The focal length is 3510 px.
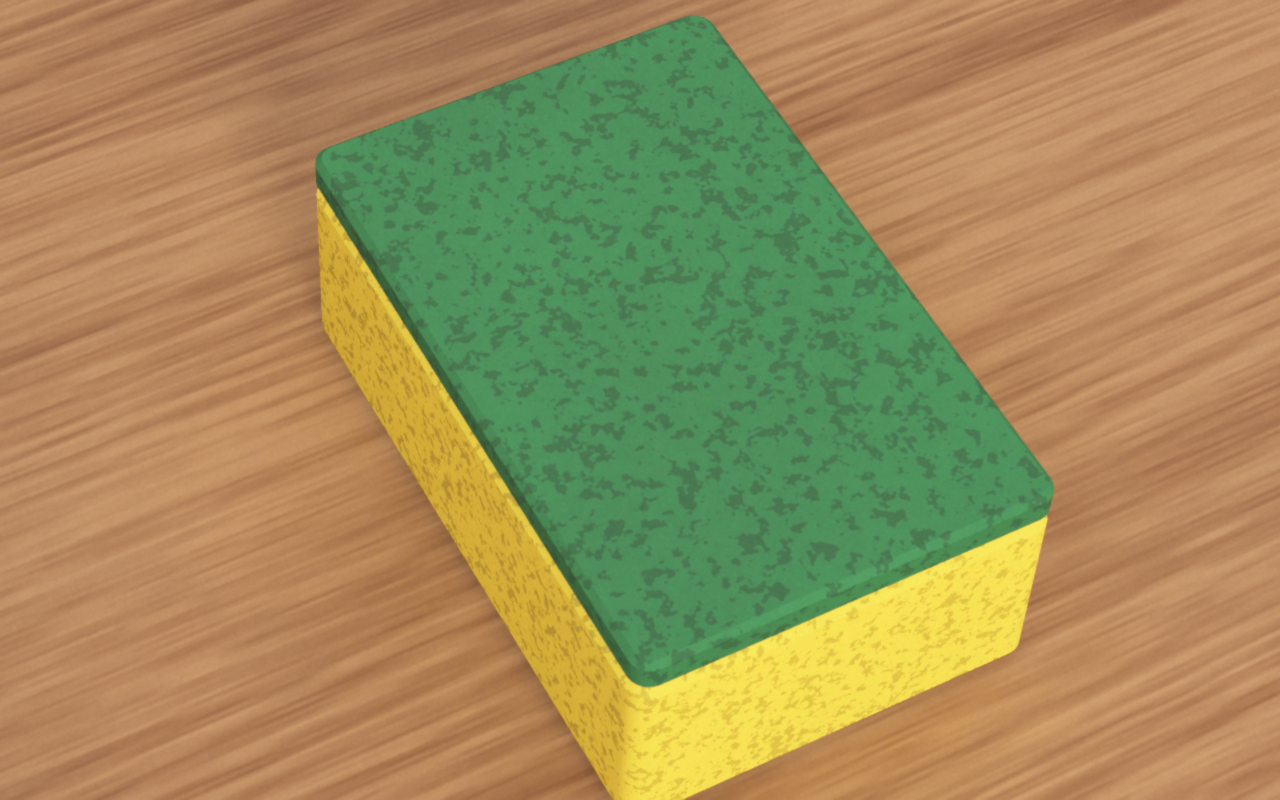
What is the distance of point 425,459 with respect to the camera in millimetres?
517

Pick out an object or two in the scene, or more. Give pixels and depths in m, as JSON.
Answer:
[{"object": "sponge", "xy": [676, 408], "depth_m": 0.487}]

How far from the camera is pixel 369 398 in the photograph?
1.747 feet

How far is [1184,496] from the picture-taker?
1.746 ft

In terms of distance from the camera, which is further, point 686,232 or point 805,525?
point 686,232

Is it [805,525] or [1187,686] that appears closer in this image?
[805,525]

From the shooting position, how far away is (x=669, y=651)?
463mm

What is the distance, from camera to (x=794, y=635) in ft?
1.56

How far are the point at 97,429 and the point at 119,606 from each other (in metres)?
0.03

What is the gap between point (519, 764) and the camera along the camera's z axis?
0.50 meters

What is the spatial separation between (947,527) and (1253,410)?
8.6 cm

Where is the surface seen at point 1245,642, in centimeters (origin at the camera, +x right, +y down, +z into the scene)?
(8.9, 3.6, 51.6)

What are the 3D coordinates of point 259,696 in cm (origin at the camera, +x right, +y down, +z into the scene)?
(-5.5, 4.2, 50.3)

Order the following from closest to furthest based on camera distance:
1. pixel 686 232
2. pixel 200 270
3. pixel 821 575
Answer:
pixel 821 575, pixel 686 232, pixel 200 270

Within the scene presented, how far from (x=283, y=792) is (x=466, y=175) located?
93 mm

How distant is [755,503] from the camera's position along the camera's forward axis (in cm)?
47.8

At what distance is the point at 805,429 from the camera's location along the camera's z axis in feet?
1.59
